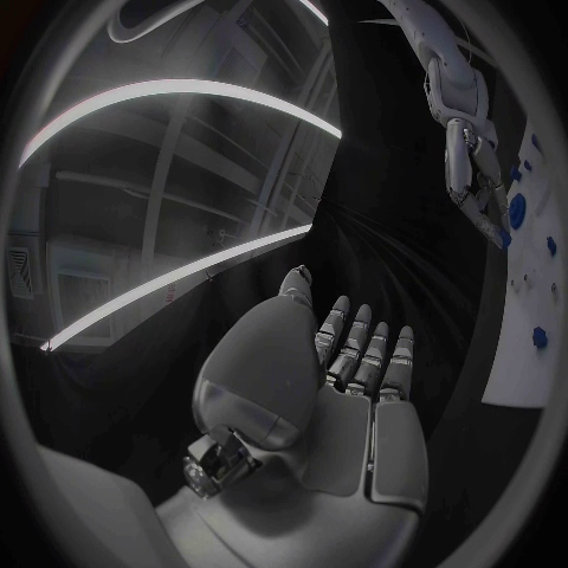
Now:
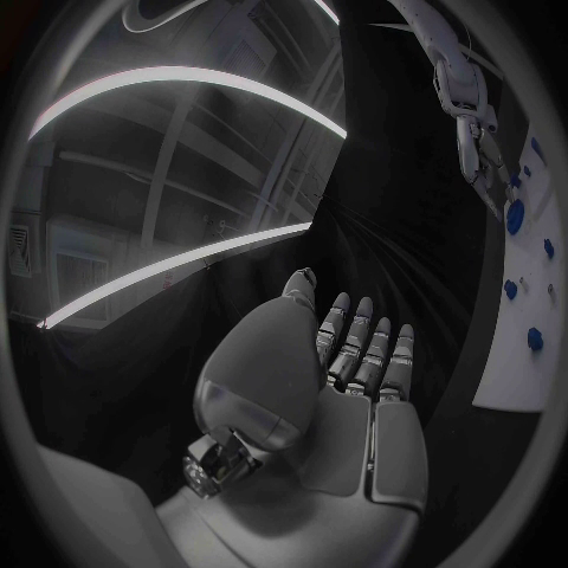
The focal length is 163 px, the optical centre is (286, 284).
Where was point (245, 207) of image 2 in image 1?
[244, 214]
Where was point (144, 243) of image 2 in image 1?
[145, 257]
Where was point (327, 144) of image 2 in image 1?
[322, 145]
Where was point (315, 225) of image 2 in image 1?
[315, 227]
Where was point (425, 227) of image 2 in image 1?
[425, 221]
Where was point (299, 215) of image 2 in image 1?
[299, 218]
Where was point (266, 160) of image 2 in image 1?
[263, 166]
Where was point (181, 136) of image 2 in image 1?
[177, 148]
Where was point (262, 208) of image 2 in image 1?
[260, 214]
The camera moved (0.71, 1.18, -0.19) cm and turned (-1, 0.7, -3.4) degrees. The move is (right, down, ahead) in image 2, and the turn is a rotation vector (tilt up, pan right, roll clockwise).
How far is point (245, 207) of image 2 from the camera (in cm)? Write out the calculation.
Match in image 1: (244, 214)
Lens distortion: too large to triangulate
Estimated depth: about 278.2 cm
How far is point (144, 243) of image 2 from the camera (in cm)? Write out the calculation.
Match in image 1: (145, 257)
Lens distortion: too large to triangulate
Estimated depth: about 153.1 cm
